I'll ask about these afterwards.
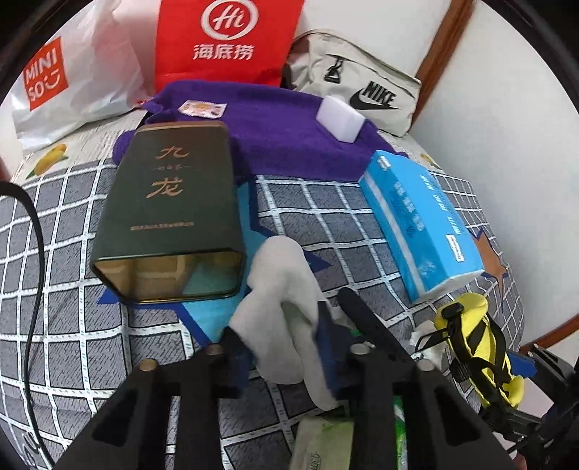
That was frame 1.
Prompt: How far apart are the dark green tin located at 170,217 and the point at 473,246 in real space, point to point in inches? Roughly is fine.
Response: 10 inches.

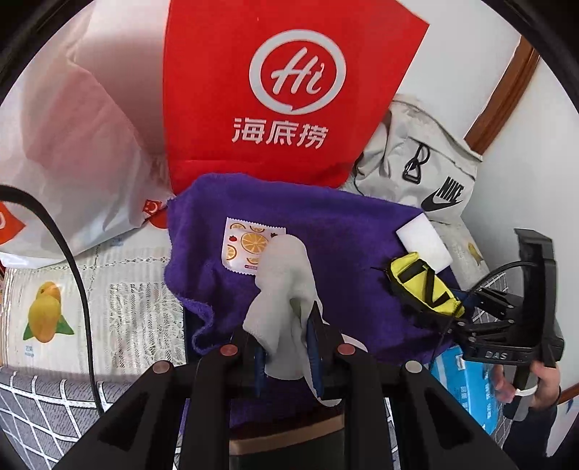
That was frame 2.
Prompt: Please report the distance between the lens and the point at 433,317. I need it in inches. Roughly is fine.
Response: 7 inches.

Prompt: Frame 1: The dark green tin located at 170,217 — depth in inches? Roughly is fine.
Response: 4 inches.

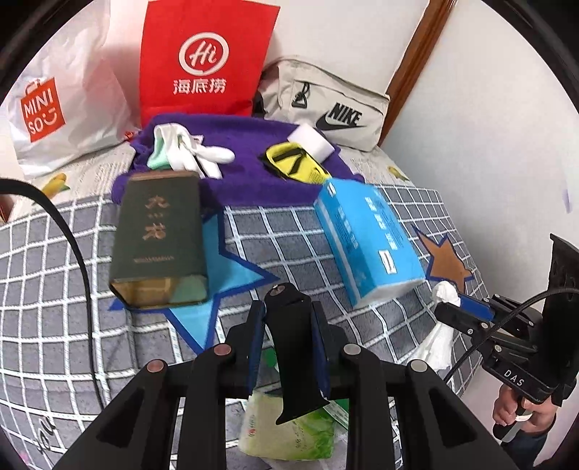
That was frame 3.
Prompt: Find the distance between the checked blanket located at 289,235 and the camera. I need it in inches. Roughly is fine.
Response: 11 inches.

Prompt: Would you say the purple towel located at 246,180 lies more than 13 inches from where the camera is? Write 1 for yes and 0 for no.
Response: 0

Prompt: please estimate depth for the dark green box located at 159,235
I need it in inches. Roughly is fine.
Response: 6 inches.

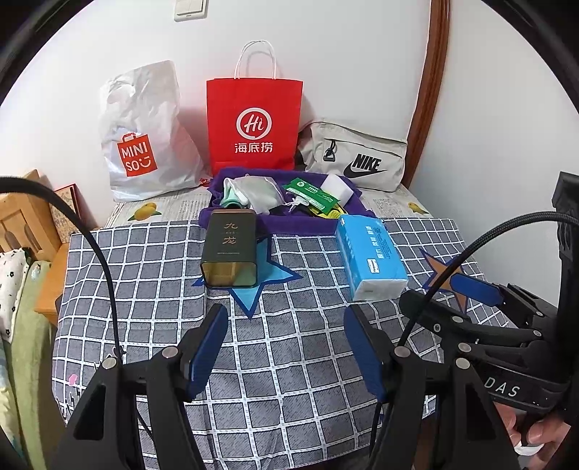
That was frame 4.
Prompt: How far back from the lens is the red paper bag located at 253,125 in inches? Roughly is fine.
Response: 19 inches.

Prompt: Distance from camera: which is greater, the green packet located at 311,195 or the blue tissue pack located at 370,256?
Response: The green packet.

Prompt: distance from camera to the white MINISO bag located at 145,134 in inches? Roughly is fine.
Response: 13 inches.

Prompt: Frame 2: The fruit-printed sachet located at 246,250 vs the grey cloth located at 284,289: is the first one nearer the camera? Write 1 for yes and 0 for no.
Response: 0

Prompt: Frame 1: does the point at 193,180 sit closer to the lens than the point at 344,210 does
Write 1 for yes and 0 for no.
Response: 1

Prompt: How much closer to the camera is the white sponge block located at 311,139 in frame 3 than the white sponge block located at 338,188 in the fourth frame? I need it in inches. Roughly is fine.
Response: 6 inches.

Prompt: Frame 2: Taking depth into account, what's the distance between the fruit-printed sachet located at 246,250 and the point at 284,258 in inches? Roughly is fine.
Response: 4 inches.

